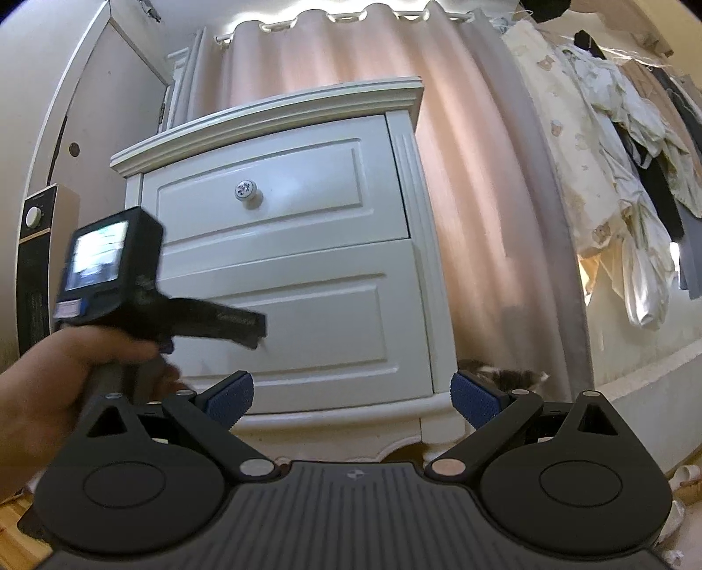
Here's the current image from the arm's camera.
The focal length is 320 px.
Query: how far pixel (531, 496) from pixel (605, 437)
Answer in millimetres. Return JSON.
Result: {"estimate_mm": 30}
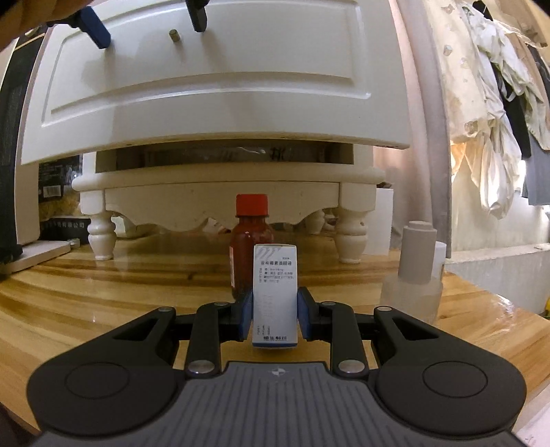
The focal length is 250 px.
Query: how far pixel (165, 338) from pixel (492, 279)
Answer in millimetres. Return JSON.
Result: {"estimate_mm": 1371}
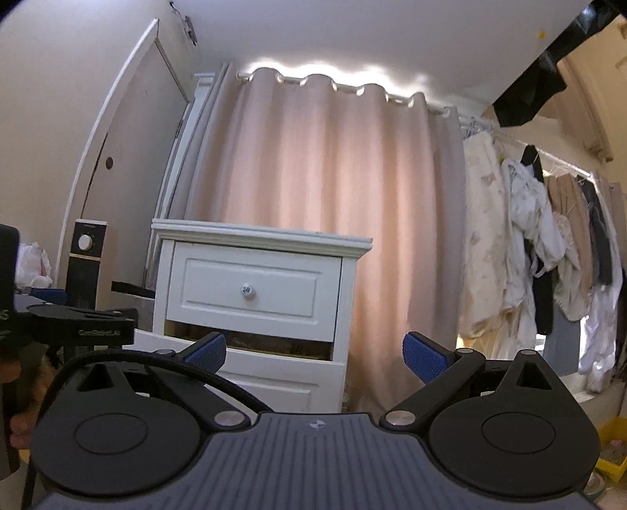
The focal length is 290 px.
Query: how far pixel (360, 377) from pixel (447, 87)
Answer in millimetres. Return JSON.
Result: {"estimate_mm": 1548}
